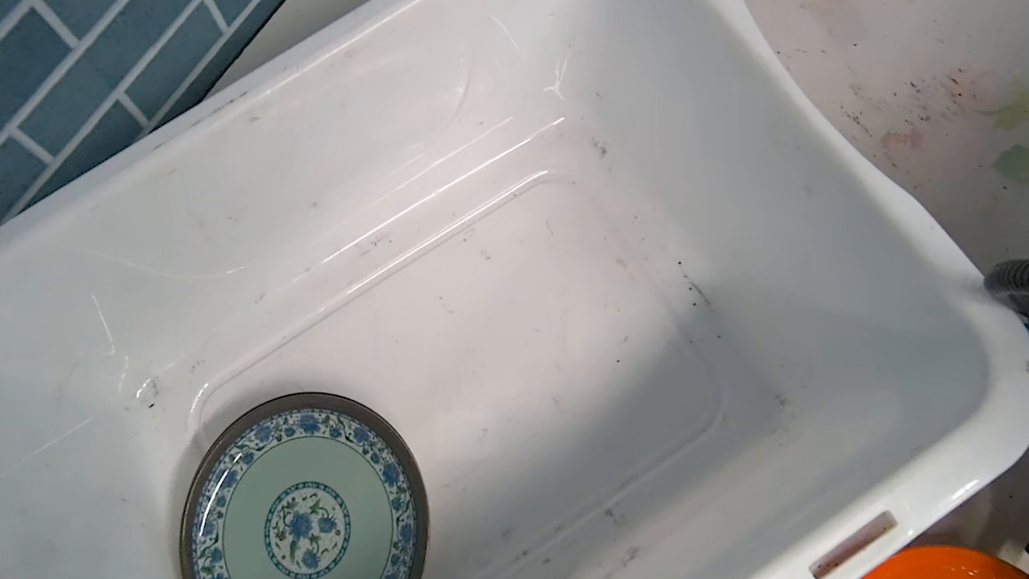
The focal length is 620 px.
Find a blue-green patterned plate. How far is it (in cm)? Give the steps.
Pixel: (309, 516)
Edge pixels: (185, 517), (423, 554)
Size in the image = sqrt((423 - 185)^2 + (554 - 517)^2) = 241 px
True size ≈ 14.7 cm
Distance from the camera = focal length * true size / size in the image = 620 * 14.7 / 241 = 37.8 cm
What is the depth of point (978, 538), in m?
0.368
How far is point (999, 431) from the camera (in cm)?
24.2
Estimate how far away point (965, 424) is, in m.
0.244
